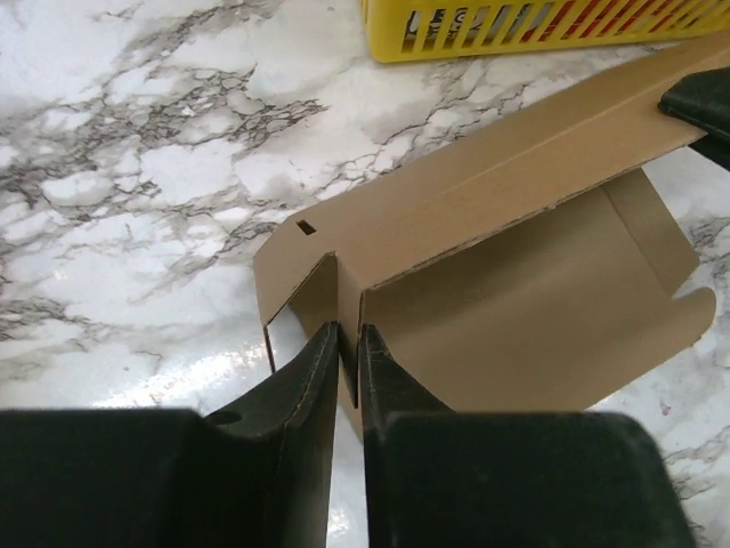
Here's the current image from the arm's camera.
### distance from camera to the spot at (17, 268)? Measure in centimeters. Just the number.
25.9

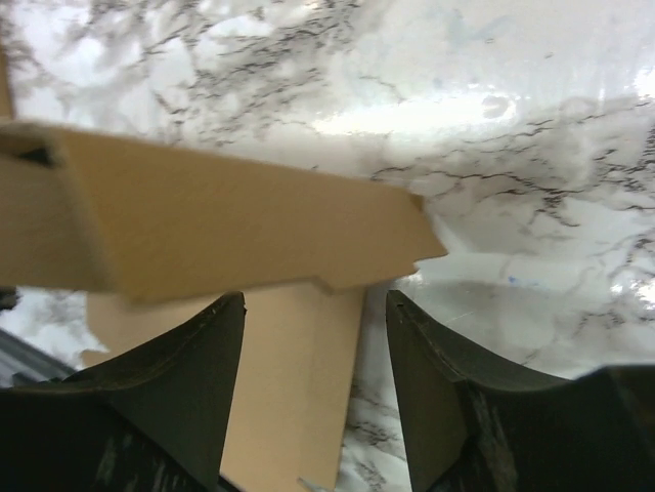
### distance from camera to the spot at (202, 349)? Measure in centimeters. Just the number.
10.1

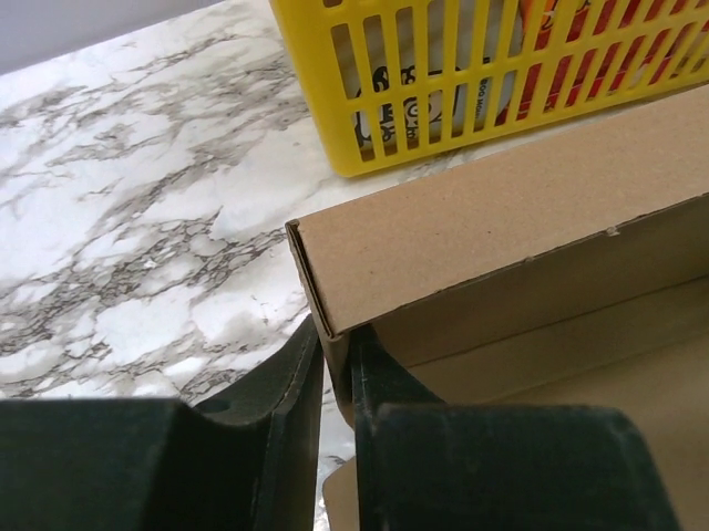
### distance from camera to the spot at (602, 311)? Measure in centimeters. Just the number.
21.5

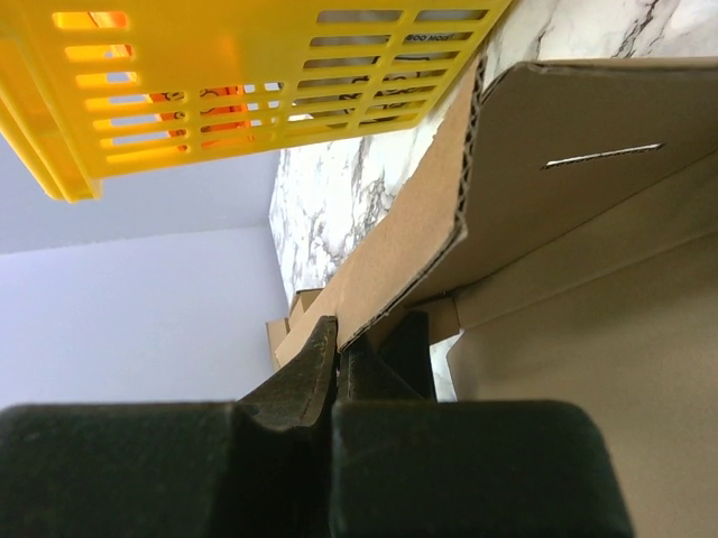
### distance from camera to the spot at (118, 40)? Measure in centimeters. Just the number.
16.9

